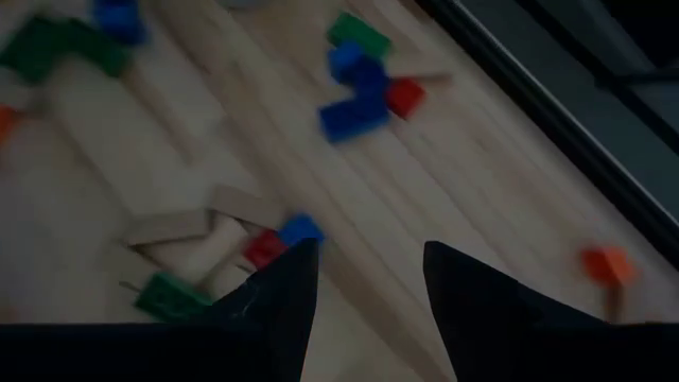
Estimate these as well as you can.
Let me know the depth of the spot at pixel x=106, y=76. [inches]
14.2 in.
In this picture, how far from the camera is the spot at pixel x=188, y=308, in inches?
11.1 in.
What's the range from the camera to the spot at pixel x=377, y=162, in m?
0.354 m.
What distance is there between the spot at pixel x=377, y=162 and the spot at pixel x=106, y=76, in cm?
29.9 cm.
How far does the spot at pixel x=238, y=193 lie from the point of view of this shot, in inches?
12.9 in.
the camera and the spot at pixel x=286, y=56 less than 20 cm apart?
No.
